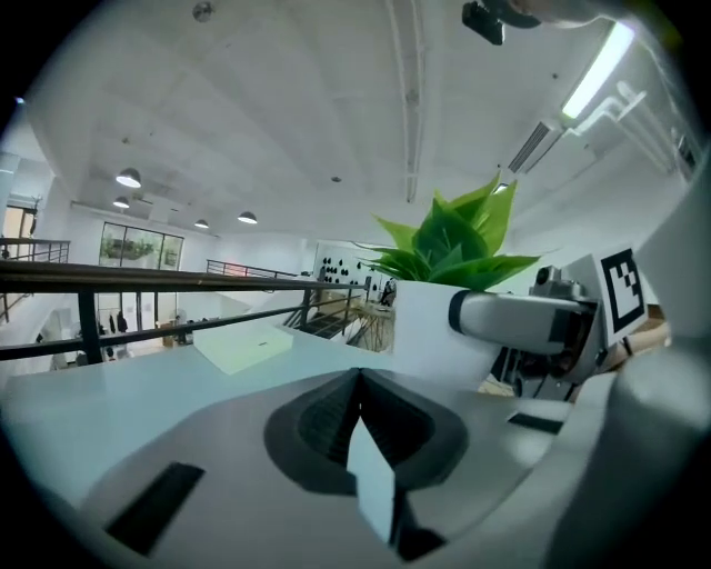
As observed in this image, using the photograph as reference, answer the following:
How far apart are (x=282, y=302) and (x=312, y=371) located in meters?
2.940

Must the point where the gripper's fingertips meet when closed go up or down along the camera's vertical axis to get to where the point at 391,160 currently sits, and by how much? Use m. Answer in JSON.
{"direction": "up", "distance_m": 2.495}

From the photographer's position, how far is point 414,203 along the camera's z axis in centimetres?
393.6

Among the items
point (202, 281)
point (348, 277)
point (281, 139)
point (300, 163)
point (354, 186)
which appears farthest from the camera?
point (348, 277)

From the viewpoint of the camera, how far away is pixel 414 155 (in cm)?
231.8

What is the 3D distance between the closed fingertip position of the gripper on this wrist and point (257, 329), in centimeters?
69.6

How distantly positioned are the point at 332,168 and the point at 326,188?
90.8 cm

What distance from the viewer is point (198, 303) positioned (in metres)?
5.316

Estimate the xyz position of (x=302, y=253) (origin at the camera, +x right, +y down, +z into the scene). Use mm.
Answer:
(-1622, -1010, 5088)

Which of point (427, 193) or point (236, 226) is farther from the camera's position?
point (236, 226)

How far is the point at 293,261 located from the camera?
16.894 ft

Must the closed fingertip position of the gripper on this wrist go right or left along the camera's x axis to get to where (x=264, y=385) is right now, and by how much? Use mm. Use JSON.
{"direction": "left", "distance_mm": 262}

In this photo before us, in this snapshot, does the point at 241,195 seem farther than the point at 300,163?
Yes

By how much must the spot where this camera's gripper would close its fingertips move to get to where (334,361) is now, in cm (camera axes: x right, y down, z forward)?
(-8.7, 25.3, 53.2)

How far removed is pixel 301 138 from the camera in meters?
2.434

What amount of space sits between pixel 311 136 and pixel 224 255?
585.2 cm

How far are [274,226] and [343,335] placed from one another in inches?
168.83

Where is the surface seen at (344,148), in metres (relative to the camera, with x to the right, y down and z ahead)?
(-0.179, -2.609, 2.648)

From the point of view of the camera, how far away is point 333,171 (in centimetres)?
342.5

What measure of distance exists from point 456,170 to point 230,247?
7.590 m

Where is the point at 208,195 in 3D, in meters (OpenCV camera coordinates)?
(-4.994, -3.120, 4.231)

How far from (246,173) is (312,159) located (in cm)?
202.0

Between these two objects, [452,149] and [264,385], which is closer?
[264,385]

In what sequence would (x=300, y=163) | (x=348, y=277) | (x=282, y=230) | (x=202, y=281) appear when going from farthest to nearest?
(x=348, y=277)
(x=282, y=230)
(x=300, y=163)
(x=202, y=281)

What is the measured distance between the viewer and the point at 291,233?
198.59 inches

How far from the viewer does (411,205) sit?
3.961 meters

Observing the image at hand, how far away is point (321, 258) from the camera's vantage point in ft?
20.812
